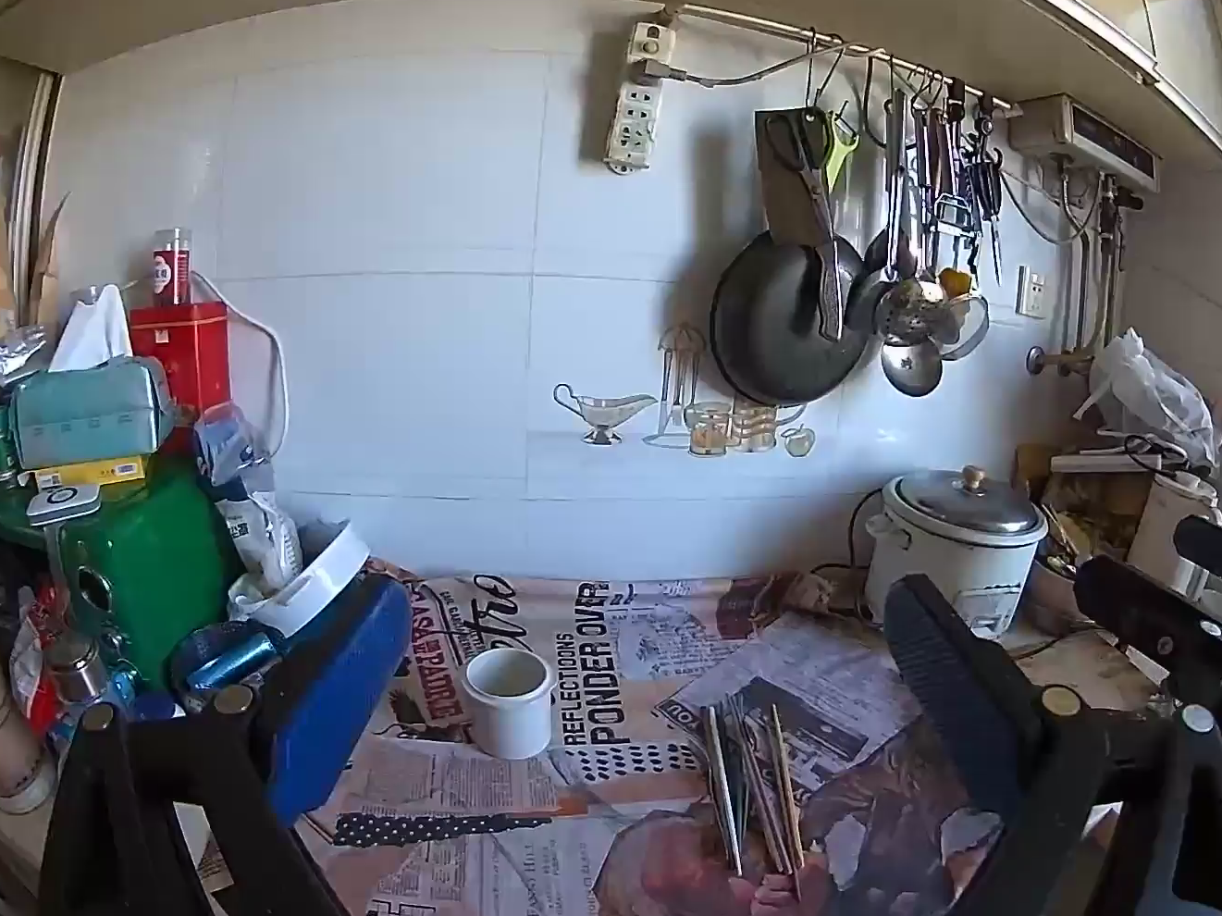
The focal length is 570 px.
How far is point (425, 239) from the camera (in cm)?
63.9
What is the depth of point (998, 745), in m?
0.063
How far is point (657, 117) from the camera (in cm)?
65.4
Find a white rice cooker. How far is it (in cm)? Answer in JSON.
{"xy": [962, 529], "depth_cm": 63.0}
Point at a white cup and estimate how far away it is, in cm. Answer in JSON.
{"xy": [515, 700], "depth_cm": 47.2}
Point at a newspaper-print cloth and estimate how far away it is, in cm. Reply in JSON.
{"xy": [566, 884], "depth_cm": 35.7}
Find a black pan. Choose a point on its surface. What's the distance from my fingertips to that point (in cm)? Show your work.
Where the fingertips would meet: pixel (647, 566), depth: about 13.1 cm
Black pan: pixel (772, 353), depth: about 68.8 cm
Ahead = object depth - fingertip depth = 68.8 - 13.1 = 55.7 cm
Right of the fingertips: about 15.4 cm
Down from the fingertips: about -11.4 cm
Distance = sqrt(ahead^2 + right^2 + down^2) = sqrt(55.7^2 + 15.4^2 + (-11.4)^2) = 58.9 cm
